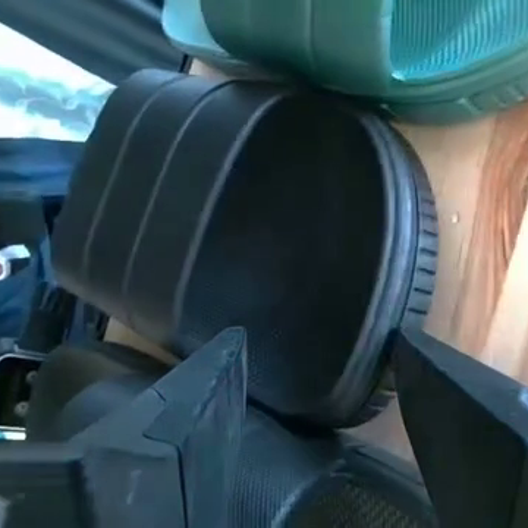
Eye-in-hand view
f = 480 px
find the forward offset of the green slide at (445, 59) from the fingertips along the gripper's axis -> 3.1 cm
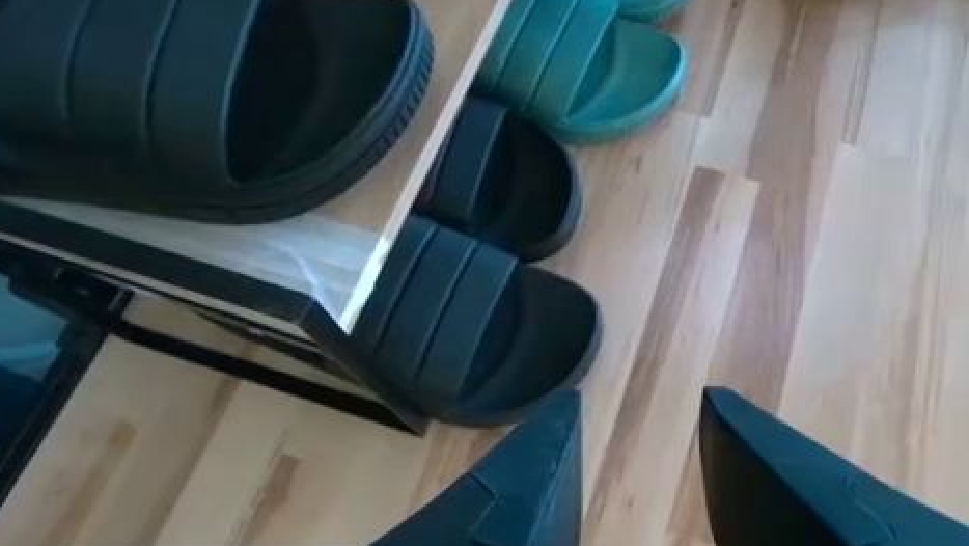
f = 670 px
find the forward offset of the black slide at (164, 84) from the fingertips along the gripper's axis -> 14.5 cm
